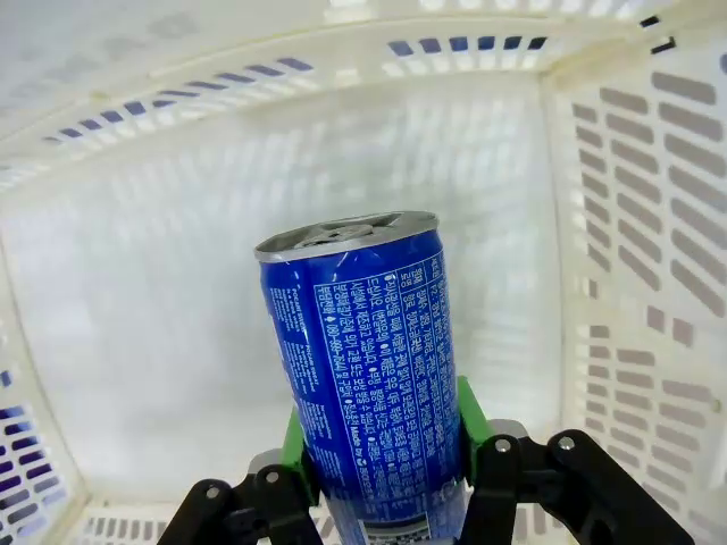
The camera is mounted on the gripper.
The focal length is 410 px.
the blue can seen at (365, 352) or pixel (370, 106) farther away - Pixel (370, 106).
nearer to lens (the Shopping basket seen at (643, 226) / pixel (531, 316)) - The Shopping basket seen at (643, 226).
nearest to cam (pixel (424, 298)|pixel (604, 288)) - Pixel (424, 298).
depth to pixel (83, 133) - 13.8 cm.
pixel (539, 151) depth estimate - 19.4 cm.
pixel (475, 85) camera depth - 18.3 cm.
